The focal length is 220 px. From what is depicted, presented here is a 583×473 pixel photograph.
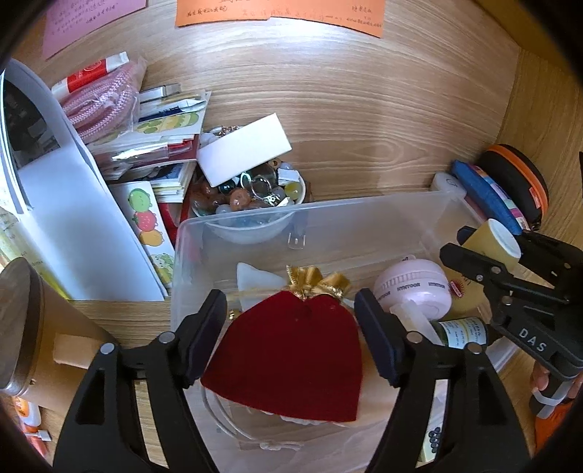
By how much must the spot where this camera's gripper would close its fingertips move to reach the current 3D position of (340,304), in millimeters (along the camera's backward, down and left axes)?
(15, 3, -27)

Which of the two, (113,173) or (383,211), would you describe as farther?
(383,211)

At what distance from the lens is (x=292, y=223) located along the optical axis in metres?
0.174

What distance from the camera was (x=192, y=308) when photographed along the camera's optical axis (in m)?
0.119

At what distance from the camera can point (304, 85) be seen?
194 millimetres

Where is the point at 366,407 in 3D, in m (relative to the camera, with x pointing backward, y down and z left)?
(-0.082, 0.086, -0.037)

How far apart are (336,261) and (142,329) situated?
19.5 cm

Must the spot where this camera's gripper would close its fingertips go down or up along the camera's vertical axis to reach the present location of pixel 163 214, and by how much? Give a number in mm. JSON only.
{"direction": "up", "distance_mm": 49}

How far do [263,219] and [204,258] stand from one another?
59 mm

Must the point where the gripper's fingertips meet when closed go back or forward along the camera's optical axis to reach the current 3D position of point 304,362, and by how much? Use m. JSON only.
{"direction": "back", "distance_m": 0.037}

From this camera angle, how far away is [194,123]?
117 millimetres

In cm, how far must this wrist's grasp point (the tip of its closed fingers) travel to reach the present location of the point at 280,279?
2.9

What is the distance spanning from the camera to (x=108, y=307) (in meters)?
0.160

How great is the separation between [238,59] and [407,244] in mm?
265

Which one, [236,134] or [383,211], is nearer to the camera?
[236,134]

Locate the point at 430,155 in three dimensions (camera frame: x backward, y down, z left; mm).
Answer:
(-288, -127, -220)

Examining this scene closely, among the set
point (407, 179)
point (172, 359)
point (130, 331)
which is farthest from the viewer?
point (407, 179)

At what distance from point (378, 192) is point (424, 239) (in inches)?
4.37

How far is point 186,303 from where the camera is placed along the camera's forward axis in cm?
11.0

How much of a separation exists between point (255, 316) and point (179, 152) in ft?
0.361

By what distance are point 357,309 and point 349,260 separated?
0.116 meters

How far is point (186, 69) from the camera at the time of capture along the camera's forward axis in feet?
0.501

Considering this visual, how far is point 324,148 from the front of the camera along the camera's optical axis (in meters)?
0.253

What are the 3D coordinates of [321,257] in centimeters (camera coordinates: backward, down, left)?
(-21.4, 2.1, -2.8)

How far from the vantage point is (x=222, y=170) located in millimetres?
167

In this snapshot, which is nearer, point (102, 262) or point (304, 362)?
point (304, 362)

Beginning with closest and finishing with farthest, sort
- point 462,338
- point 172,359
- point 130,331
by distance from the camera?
point 172,359, point 462,338, point 130,331
